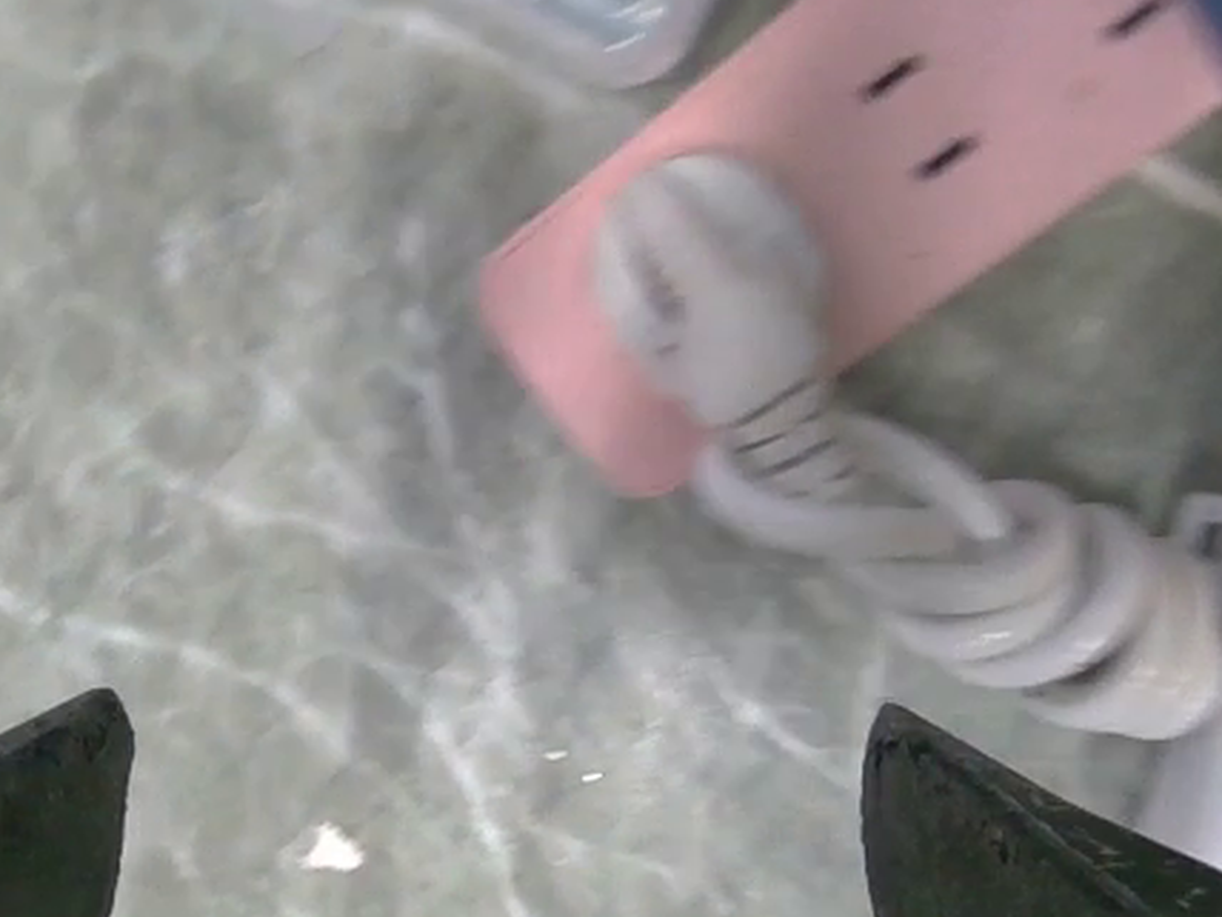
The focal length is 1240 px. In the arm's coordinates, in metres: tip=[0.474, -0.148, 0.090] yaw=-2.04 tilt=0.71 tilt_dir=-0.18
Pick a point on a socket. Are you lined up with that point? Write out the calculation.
Socket: at (989, 64)
Where the gripper would land if lowered straight down: (614, 590)
Offset right in the picture ≈ 0.055 m
Offset up in the picture ≈ 0.080 m
Picture right, in the arm's axes = (cos(yaw), sin(yaw)) = (cos(-2.04), sin(-2.04)) = (-0.452, -0.892)
Picture up, in the arm's axes = (-sin(yaw), cos(yaw)) = (0.892, -0.452)
Move = offset right · picture right + offset up · picture up = 0.055 · (-0.452, -0.892) + 0.080 · (0.892, -0.452) = (0.047, -0.085) m
New position = tip + move = (0.474, -0.148) + (0.047, -0.085) = (0.521, -0.233) m
Length of the move = √(0.047² + (-0.085)²) = 0.097 m
Lined up (within 0.02 m)? 0.097 ≥ 0.02, so no
